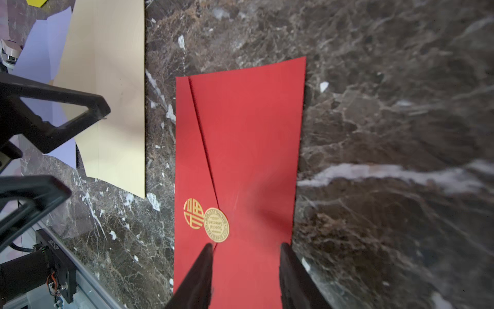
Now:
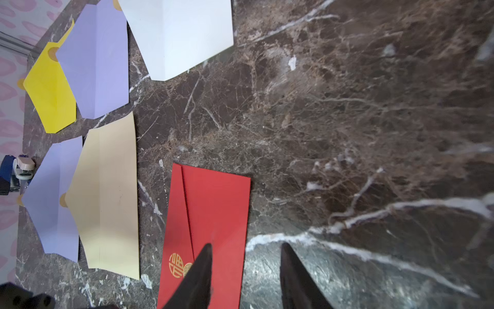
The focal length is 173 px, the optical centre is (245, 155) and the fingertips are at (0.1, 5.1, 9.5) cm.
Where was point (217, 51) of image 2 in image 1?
out of view
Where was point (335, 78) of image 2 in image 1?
out of view
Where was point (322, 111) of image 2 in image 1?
out of view
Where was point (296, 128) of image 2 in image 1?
out of view
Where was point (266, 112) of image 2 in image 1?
out of view
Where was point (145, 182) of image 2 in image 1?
[156, 73]
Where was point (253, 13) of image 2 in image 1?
out of view
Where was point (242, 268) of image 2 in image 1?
[292, 213]
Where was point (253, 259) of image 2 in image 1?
[324, 200]
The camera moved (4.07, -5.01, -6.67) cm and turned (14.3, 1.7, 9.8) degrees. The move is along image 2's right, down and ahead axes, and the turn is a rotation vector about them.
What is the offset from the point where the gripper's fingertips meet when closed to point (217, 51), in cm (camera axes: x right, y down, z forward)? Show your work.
Match in image 1: out of view, so can't triangulate
Depth by eye: about 19.4 cm
Right of the camera: about -3.1 cm
Down from the camera: about -10.9 cm
Offset = (right, down, depth) - fingertips = (-3.1, -10.9, 19.4) - (0.1, 5.1, 9.5) = (-3.2, -16.0, 9.9) cm
Between the fingers? no
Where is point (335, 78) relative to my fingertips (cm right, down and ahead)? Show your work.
Match in image 1: out of view, so can't triangulate
Depth by eye: about 13.9 cm
Right of the camera: about 7.3 cm
Down from the camera: about -5.7 cm
Offset = (right, down, depth) - fingertips = (7.3, -5.7, 13.9) - (0.1, 5.1, 9.5) = (7.2, -10.8, 4.4) cm
Between the fingers? no
